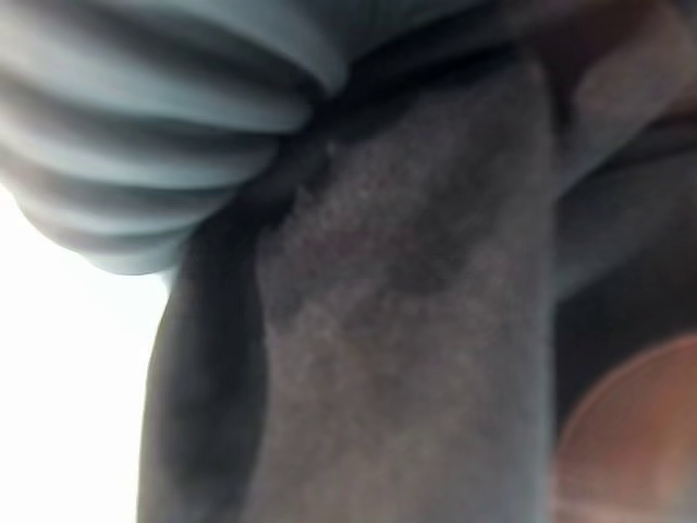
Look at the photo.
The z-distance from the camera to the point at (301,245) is 7.2 centimetres.
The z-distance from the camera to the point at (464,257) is 6.4 centimetres.
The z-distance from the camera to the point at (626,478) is 8.5 centimetres.
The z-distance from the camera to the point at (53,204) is 6.1 centimetres.
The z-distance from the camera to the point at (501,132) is 6.8 centimetres.
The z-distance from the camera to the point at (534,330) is 6.1 centimetres.
